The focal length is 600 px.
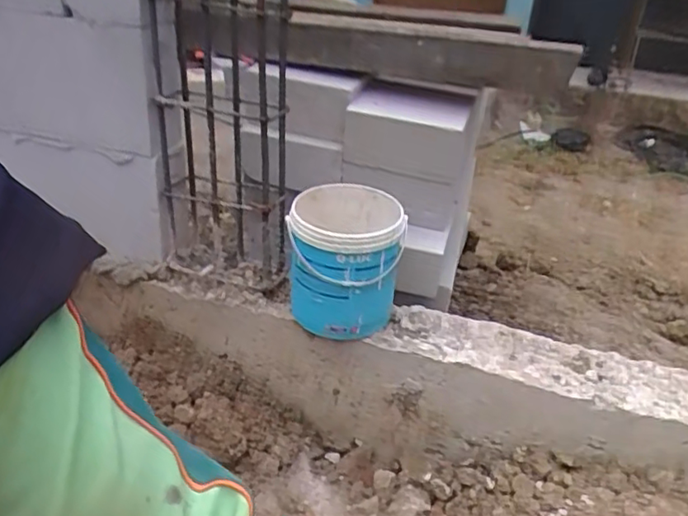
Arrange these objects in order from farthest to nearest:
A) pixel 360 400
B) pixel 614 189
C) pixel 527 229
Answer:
pixel 614 189
pixel 527 229
pixel 360 400

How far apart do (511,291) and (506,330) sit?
1.776 feet

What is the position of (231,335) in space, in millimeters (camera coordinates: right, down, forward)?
(-193, 133, 1031)

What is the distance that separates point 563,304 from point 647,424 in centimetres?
56.2

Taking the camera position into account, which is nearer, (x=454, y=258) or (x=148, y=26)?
(x=148, y=26)

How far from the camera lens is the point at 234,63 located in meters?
0.947

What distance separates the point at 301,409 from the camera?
105.4 centimetres

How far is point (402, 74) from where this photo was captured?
1.033 meters

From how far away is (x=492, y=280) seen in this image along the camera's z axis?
155.9cm

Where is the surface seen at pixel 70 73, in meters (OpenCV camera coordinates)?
(-0.423, -0.285, 0.932)

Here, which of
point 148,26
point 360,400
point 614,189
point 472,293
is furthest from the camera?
point 614,189

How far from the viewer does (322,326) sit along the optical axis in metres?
0.936

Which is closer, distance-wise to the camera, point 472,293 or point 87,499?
point 87,499

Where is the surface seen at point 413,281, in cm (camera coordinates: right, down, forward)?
(12.2, 4.1, 105.2)

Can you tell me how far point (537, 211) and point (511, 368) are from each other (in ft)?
4.516

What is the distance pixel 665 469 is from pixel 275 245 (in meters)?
0.707

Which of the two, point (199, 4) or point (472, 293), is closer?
point (199, 4)

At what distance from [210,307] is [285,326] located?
0.137 metres

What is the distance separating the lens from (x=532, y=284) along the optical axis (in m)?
1.533

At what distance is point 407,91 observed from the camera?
1062 mm

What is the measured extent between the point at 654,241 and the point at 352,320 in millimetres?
1489

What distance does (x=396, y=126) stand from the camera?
0.959 meters

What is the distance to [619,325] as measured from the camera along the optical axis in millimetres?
1380
